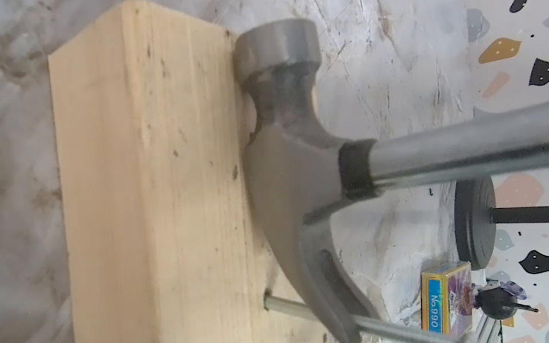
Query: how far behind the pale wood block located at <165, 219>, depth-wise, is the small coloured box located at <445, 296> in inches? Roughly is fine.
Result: 11 inches
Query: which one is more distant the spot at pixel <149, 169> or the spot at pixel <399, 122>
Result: the spot at pixel <399, 122>
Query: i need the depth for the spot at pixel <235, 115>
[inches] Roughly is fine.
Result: 4 inches
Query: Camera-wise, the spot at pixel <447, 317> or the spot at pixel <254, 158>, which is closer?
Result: the spot at pixel <254, 158>
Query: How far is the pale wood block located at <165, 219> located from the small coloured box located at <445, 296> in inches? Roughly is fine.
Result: 13 inches
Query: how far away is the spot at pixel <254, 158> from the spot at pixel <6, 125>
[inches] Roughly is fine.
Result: 3 inches
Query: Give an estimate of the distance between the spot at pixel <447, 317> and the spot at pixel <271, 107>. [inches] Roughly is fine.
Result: 13 inches
